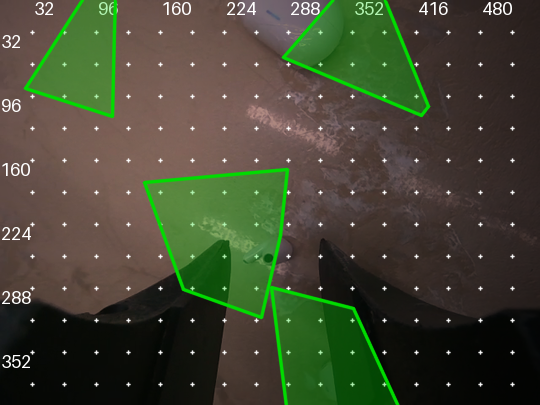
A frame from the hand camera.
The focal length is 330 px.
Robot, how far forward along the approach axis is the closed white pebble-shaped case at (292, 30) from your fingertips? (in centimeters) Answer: 10.1 centimeters
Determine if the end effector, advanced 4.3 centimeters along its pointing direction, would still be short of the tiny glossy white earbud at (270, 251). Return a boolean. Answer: false
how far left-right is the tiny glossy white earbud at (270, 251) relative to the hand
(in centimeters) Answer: 0.2 centimeters to the left
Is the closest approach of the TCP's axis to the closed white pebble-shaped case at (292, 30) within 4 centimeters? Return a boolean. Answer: false
